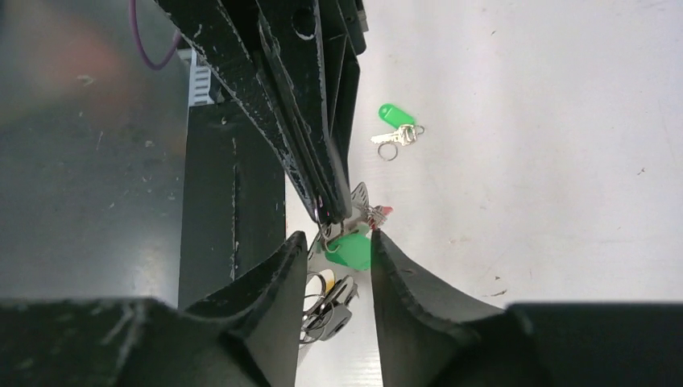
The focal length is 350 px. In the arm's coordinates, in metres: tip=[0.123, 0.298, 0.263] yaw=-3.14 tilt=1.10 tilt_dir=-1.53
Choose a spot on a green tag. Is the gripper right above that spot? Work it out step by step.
Green tag: at (392, 114)
Going straight down, the gripper lands at: (342, 241)
Error right in the image ≈ 0.042 m
Error up in the image ≈ 0.173 m
Image right, in the arm's axes = (cos(yaw), sin(yaw)) = (cos(-3.14), sin(-3.14)) = (-1.000, -0.002)
Image up, in the arm's axes = (-sin(yaw), cos(yaw)) = (0.002, -1.000)
Move = error right × image right + error up × image up = 0.042 × (-1.000, -0.002) + 0.173 × (0.002, -1.000) = (-0.042, -0.173) m
New position = tip + move = (0.123, 0.298) + (-0.042, -0.173) = (0.081, 0.125) m
Distance to move = √((-0.042)² + (-0.173)²) = 0.178 m
Lined up (within 0.02 m)? 0.178 ≥ 0.02, so no
